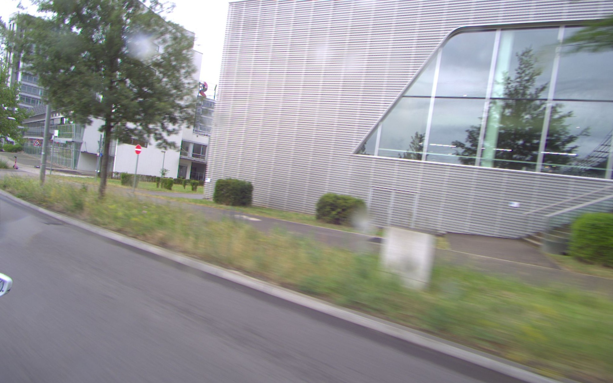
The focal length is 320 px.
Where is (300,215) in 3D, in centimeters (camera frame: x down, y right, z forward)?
(80, -38, 1709)

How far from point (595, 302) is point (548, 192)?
433 inches

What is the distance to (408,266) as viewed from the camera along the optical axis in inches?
217

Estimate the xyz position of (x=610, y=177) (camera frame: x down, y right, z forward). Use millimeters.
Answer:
(-916, 12896, 13403)

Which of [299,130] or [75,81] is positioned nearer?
[75,81]

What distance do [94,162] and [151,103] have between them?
47302 millimetres

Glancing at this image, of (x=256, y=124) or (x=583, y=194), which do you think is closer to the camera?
(x=583, y=194)

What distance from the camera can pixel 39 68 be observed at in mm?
9923

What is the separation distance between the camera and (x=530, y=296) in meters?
5.46

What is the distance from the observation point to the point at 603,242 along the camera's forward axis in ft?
29.3

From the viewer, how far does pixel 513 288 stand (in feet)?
18.1

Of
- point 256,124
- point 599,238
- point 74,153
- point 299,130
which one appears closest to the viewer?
point 599,238

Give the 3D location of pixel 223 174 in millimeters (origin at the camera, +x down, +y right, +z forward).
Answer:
(-1683, -5659, 21134)

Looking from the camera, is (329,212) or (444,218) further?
(444,218)

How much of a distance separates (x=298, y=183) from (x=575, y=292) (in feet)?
48.8

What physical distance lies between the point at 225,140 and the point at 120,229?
13.9 metres

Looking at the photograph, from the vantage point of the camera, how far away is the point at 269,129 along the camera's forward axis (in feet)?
65.0

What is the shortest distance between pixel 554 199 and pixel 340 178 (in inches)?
392

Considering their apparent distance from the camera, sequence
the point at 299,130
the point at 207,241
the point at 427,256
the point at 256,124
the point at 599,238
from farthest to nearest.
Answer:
1. the point at 256,124
2. the point at 299,130
3. the point at 599,238
4. the point at 207,241
5. the point at 427,256

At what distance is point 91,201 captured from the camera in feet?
32.8

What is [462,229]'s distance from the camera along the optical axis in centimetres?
1540

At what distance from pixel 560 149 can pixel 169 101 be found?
25.5m

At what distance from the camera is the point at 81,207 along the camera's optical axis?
31.6 ft
